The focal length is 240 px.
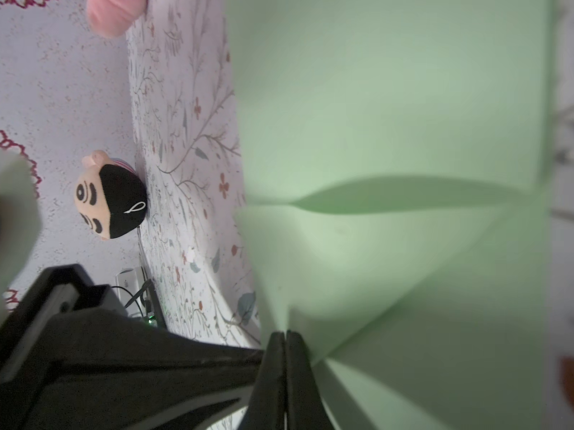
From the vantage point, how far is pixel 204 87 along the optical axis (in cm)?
15.1

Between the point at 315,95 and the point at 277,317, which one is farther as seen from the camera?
the point at 277,317

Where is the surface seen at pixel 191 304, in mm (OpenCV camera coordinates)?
(-93, 82, 237)

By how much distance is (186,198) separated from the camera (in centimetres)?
21.5

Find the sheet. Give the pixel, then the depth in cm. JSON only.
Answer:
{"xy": [373, 261], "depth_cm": 6.5}

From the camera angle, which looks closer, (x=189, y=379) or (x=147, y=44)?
(x=189, y=379)

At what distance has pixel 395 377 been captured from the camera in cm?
6.4

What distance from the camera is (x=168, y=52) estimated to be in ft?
0.70

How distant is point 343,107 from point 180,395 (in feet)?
0.34

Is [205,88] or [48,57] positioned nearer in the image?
[205,88]

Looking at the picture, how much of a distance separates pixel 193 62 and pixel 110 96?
1.590 ft

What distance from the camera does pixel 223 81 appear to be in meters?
0.13

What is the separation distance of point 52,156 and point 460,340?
0.69 meters

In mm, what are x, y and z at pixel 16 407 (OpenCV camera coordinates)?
(-80, 53, 73)

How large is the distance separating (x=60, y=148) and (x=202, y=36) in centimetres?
54.0

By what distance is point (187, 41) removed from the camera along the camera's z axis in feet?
0.55

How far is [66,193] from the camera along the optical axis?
522 mm

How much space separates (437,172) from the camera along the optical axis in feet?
0.16
